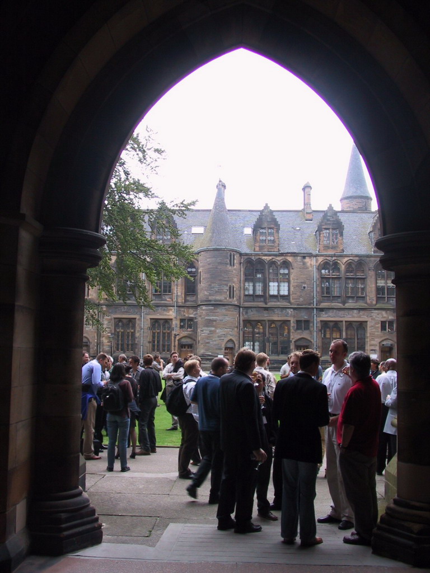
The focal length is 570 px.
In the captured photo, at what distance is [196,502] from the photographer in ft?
20.6

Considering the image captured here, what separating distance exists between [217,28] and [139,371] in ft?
23.4

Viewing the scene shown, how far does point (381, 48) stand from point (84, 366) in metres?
6.59

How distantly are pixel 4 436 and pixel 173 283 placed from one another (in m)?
39.4

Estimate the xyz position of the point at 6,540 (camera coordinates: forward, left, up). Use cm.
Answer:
(398, 147, -178)

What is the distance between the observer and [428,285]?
4.64m

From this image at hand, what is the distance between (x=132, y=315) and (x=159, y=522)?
37814 millimetres

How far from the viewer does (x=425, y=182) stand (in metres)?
4.81

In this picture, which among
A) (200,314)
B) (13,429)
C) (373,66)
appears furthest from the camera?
(200,314)

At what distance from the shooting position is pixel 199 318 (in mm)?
41469

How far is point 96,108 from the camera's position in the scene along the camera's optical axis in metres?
4.93

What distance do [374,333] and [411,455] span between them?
39.2 meters

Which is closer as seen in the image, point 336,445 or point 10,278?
point 10,278

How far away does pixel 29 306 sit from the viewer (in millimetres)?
4488

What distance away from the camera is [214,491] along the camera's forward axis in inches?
246

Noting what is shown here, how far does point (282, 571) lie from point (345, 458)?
3.67 feet

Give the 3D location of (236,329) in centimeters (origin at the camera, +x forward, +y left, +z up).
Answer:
(4134, -157, -317)

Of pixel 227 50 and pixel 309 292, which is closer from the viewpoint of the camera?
pixel 227 50

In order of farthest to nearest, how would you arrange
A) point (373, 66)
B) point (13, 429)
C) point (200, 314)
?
point (200, 314) > point (373, 66) > point (13, 429)

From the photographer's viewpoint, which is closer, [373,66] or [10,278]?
[10,278]

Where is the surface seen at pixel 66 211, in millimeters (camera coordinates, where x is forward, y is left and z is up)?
(4863, 1277, 647)

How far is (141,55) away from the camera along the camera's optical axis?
5.02m

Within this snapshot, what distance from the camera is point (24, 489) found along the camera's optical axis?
4379 millimetres
